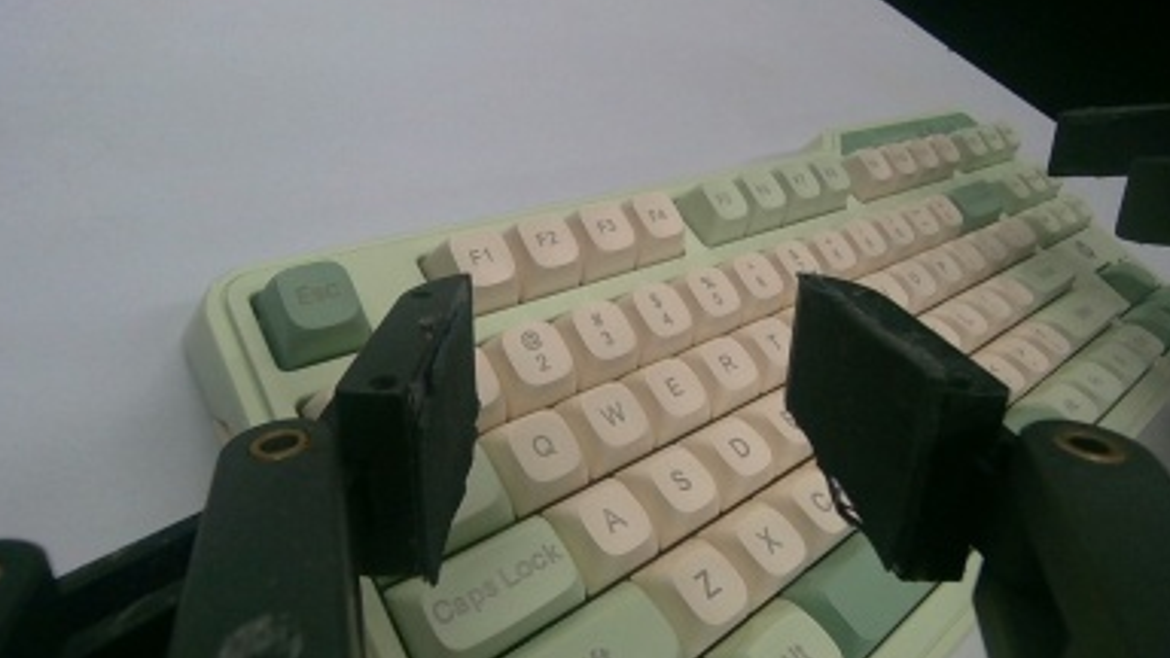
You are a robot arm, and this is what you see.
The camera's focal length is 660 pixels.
Were the photo reflected across its horizontal midline, where would the green Esc key at (312, 321) end up, right or left?
A. right B. left
B
Suppose the image is mirrored so that its left and right trade places. Is the green Esc key at (312, 321) then on the left or right side?
A. left B. right
B
